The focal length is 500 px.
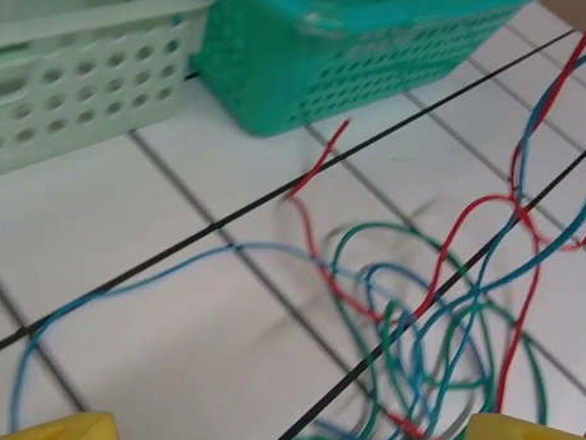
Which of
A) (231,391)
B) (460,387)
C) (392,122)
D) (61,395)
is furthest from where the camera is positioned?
(392,122)

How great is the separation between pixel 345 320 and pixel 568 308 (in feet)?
0.48

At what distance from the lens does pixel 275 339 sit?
226 mm

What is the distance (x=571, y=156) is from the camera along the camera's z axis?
393 mm

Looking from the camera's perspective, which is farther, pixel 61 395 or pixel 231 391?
pixel 231 391

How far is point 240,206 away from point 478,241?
14.7 centimetres

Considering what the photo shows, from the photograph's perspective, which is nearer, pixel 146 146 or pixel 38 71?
pixel 38 71

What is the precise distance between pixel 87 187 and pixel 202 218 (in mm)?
58

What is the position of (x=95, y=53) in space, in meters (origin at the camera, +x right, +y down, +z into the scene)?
(-0.084, -0.071, 0.215)

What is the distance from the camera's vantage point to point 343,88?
0.30 metres

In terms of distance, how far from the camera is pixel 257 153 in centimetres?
29.5

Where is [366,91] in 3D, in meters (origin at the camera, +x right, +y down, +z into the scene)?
(0.046, -0.080, 0.320)

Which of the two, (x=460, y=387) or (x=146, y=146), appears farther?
(x=146, y=146)

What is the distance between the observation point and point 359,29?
0.685 ft

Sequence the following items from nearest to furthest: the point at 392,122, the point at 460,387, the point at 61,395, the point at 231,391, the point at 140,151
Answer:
the point at 61,395
the point at 231,391
the point at 460,387
the point at 140,151
the point at 392,122

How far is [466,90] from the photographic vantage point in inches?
16.18

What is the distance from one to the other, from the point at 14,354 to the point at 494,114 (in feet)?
1.20

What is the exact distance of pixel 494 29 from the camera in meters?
0.35

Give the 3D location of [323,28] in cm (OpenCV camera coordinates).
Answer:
(1.2, -7.4, 19.9)

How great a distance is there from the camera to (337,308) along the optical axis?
0.25 metres

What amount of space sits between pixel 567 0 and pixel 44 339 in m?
0.64

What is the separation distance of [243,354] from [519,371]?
14.6 cm

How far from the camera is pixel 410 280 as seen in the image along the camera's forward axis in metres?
0.27
